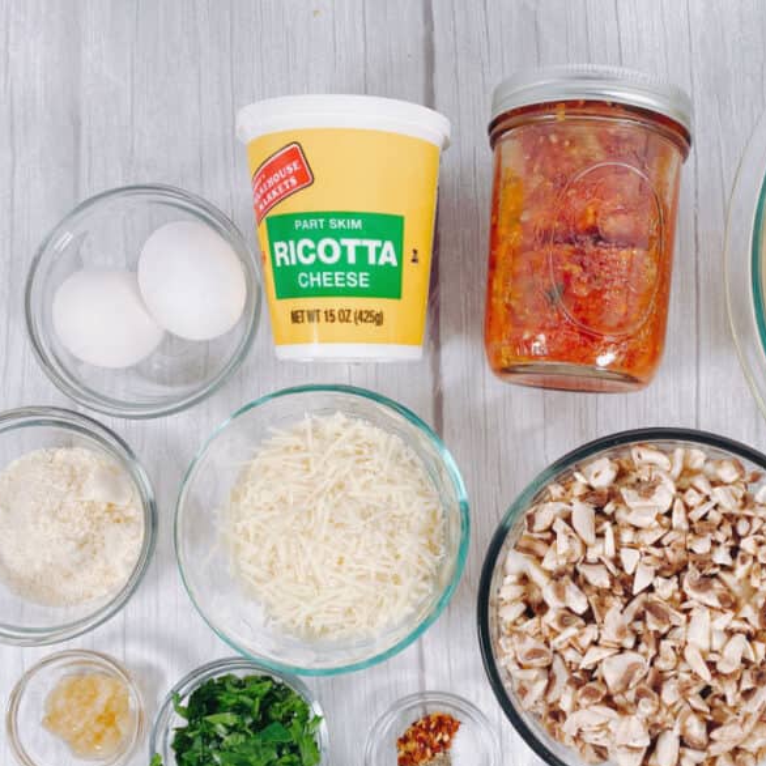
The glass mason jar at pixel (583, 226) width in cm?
approximately 7.6 cm
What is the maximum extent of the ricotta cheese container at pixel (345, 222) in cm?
approximately 10.8 cm
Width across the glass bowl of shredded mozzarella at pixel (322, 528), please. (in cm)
approximately 12.4 cm
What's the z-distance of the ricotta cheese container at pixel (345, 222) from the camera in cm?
approximately 55.0 cm
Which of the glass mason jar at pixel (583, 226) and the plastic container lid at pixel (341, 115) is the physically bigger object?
the glass mason jar
